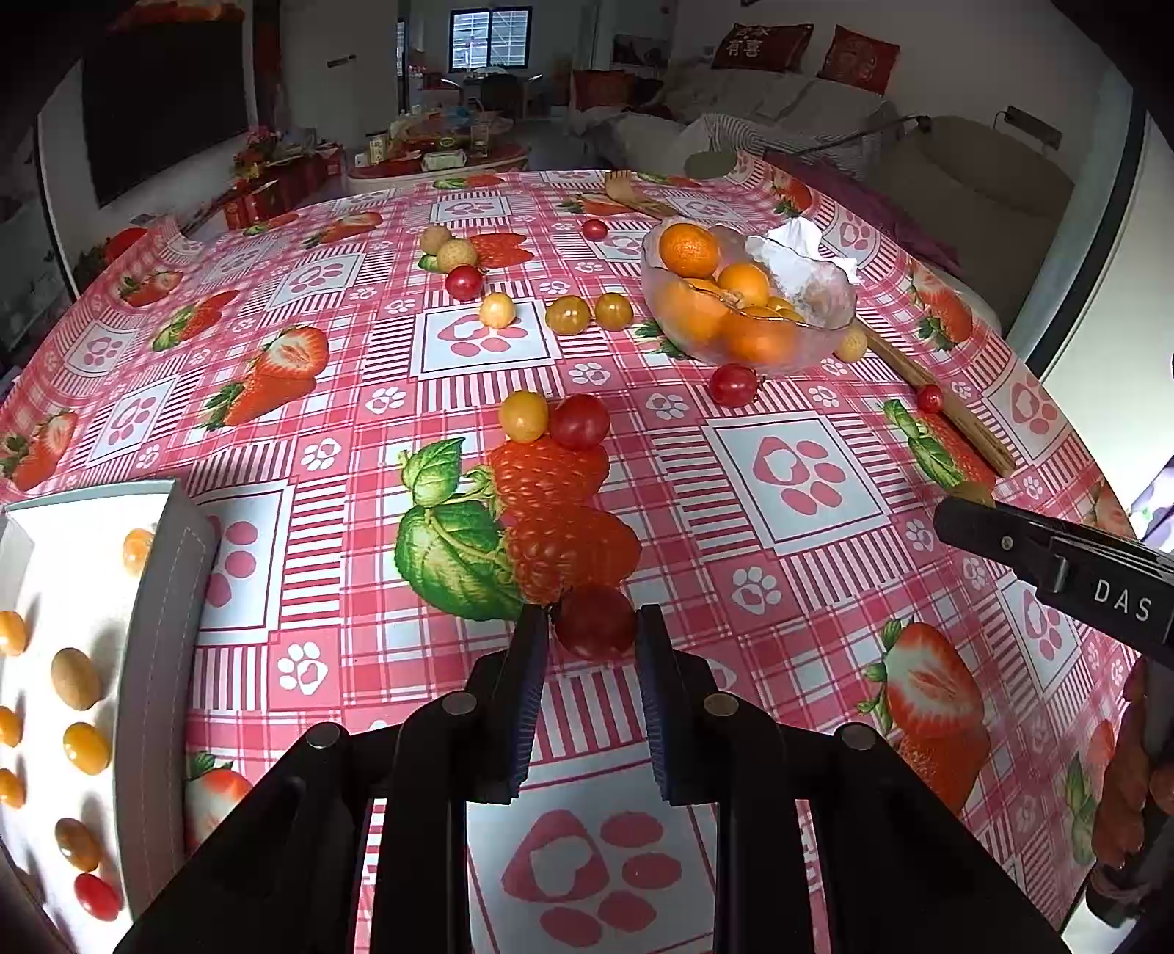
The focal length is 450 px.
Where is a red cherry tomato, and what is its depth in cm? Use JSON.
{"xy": [580, 422], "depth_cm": 17.1}
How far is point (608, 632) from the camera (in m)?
0.11
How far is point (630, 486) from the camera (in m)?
0.17
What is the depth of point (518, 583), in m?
0.15
